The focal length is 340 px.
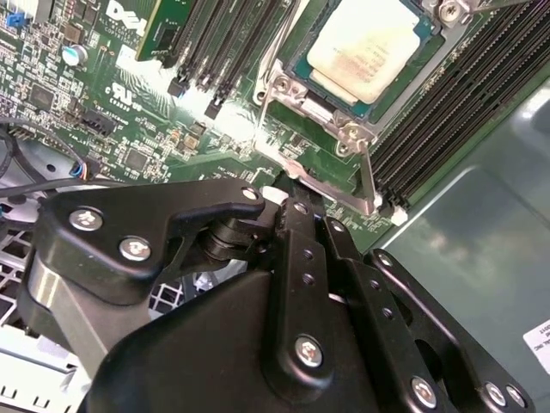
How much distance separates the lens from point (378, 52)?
162mm

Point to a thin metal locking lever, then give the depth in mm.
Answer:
(365, 172), 196 mm

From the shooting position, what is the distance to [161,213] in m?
0.083

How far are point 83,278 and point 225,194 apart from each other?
5.1 centimetres

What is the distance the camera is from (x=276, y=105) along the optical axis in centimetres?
18.6

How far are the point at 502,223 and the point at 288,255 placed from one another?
0.128 m

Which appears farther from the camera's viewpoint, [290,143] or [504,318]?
[290,143]

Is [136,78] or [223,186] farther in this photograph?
[136,78]

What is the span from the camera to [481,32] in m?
0.162

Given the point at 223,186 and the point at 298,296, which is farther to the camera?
the point at 223,186

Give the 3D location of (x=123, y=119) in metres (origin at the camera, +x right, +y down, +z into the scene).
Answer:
(-0.085, -0.048, 0.192)

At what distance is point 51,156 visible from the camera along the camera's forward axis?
219mm

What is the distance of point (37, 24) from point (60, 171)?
9.4 cm

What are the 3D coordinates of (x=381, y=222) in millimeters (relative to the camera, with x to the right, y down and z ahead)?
(72, 12, 227)

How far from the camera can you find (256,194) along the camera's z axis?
12.1cm

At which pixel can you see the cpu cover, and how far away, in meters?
(277, 90), 0.177 meters

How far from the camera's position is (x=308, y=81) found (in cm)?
17.3

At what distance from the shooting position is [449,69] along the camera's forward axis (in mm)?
172

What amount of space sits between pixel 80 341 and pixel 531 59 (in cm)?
21.8
